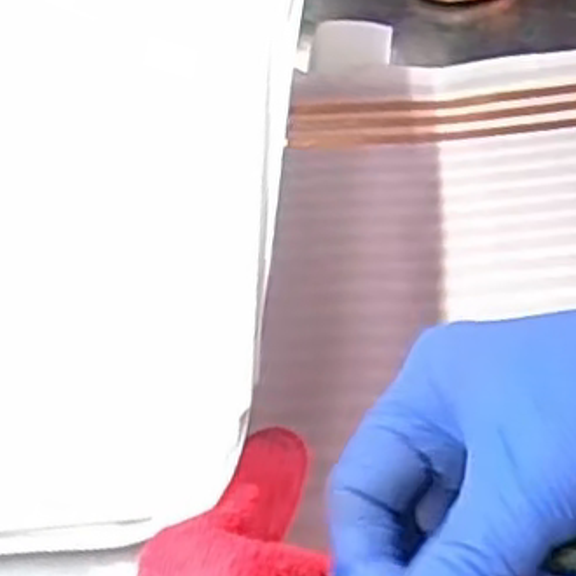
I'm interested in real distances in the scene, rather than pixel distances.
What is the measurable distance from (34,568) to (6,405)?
0.160 feet

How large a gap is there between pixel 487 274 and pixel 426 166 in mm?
80

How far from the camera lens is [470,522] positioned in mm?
227

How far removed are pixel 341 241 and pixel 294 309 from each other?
1.80 inches

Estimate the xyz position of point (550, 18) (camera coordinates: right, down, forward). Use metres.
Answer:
(0.154, -0.158, 0.595)

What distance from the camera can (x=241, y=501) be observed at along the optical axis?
28.4 cm

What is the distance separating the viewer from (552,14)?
59.8 centimetres

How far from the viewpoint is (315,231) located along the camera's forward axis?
50.5 centimetres

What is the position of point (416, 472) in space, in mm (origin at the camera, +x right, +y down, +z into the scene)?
(31, 43, 252)

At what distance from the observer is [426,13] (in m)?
0.625

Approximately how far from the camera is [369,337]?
1.510 feet

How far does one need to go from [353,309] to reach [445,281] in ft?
0.146

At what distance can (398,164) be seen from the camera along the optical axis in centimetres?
53.1

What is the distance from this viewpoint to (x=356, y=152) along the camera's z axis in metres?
0.543

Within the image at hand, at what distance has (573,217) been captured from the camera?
1.594 feet

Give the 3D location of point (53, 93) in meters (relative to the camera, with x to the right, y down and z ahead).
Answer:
(-0.087, -0.073, 0.400)

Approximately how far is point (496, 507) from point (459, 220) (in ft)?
0.937

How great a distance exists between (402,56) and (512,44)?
0.064 metres
